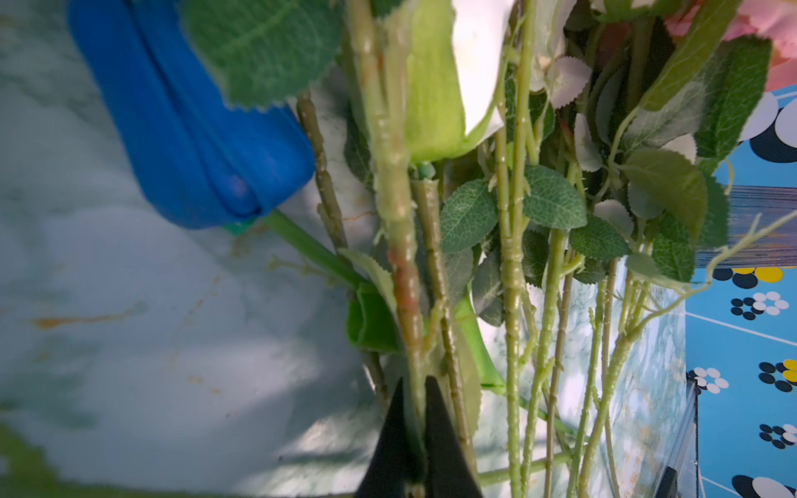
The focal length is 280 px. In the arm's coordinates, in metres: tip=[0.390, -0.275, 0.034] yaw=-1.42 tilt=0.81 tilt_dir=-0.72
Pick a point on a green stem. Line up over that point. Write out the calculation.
Green stem: pixel (311, 246)
Where the gripper would land: (386, 374)
Error right in the picture ~ -0.030 m
Error up in the picture ~ 0.046 m
Picture right, in the arm's axes = (cos(yaw), sin(yaw)) = (cos(-1.42), sin(-1.42)) = (0.150, -0.989)
Picture up, in the arm's axes = (-sin(yaw), cos(yaw)) = (0.989, 0.150)
Move = error right * picture right + error up * picture up = -0.030 * (0.150, -0.989) + 0.046 * (0.989, 0.150) = (0.041, 0.037) m
Target = tip + move = (0.390, -0.275) + (0.041, 0.037) = (0.431, -0.238) m
Distance to move = sqrt(0.041**2 + 0.037**2) = 0.055 m
Lined up before moving (within 0.02 m)? 0.055 >= 0.02, so no
